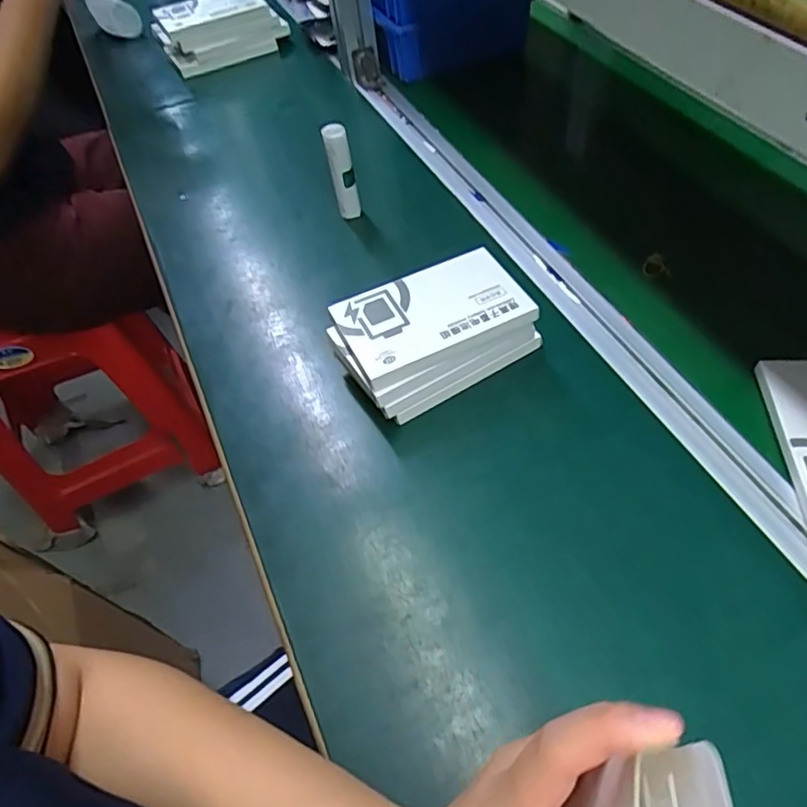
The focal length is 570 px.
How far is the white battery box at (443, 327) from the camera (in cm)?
42.4
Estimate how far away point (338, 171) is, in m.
0.541
